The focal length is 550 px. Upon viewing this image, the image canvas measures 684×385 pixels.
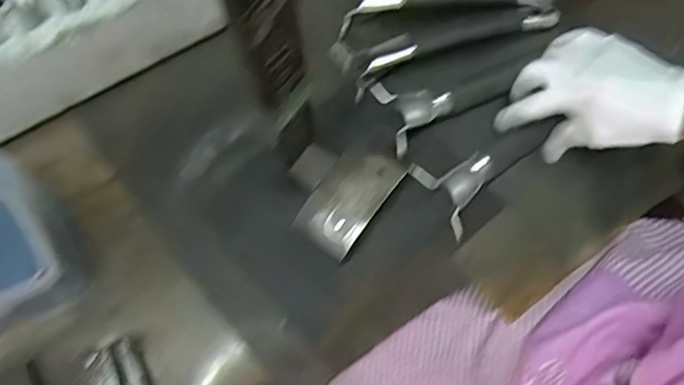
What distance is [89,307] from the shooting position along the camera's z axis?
1.538ft

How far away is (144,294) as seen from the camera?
18.80 inches

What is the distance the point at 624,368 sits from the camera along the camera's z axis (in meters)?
0.369

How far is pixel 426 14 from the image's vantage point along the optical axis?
0.534 metres

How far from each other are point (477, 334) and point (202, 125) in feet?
1.058

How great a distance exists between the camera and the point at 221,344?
0.468 m

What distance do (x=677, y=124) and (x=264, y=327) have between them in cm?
36.3

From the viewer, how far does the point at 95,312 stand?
1.544ft

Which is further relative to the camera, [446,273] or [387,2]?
[387,2]

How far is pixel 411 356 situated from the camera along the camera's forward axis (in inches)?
20.04

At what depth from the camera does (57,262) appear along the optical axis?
433 mm

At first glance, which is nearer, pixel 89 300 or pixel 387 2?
pixel 89 300

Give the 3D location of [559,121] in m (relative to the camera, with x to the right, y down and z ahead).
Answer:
(0.185, -0.060, 0.469)

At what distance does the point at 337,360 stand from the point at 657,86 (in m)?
0.329

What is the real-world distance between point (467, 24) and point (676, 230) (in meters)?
0.269

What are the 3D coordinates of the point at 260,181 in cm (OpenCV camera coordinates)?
(-7.6, -1.0, 51.5)

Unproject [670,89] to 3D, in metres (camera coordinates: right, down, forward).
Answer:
(0.243, -0.076, 0.408)

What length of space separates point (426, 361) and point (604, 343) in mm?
157

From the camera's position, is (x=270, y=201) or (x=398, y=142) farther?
(x=270, y=201)

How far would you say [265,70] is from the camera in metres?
0.299

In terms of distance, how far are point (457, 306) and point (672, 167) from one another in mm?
237
